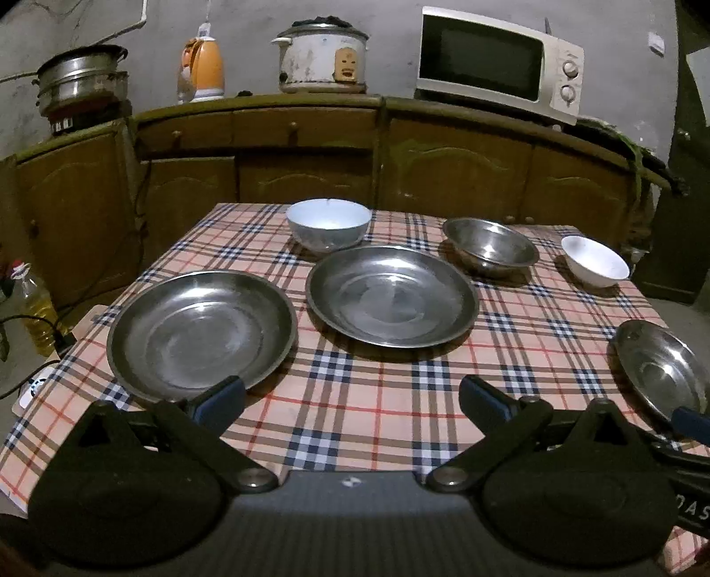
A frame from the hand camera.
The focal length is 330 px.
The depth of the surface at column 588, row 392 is 0.296 meters.
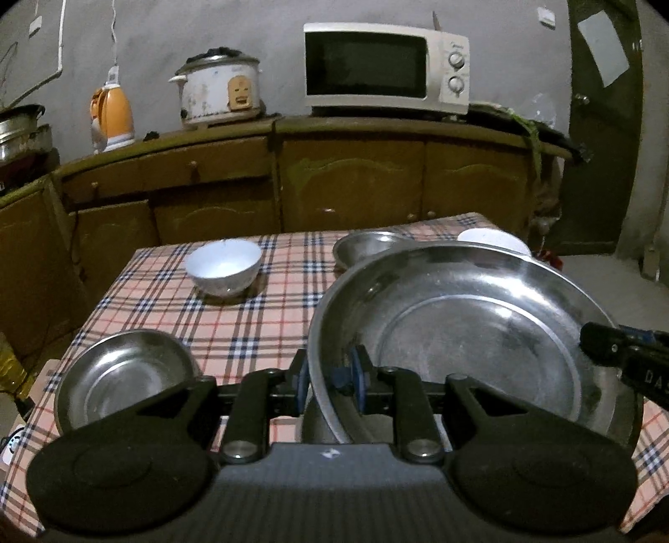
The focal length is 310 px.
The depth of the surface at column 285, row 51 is 0.935 meters.
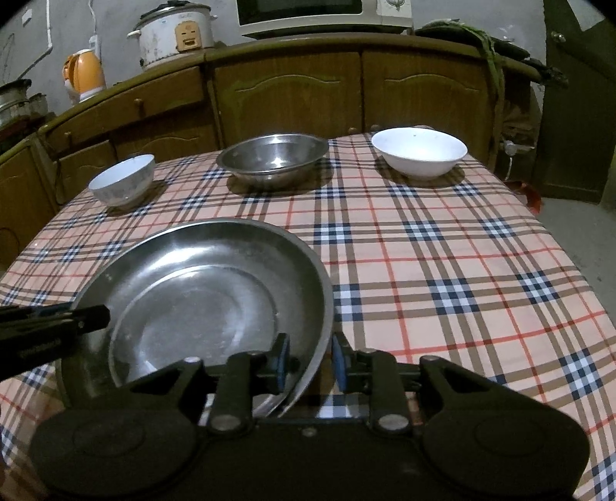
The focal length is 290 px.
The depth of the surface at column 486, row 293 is 0.217 meters.
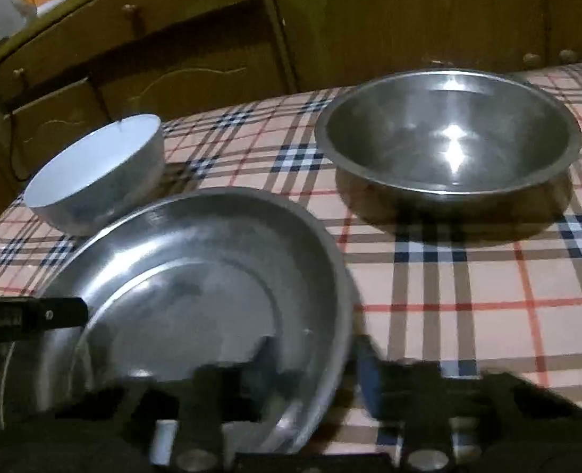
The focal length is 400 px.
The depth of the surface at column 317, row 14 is 0.486 meters.
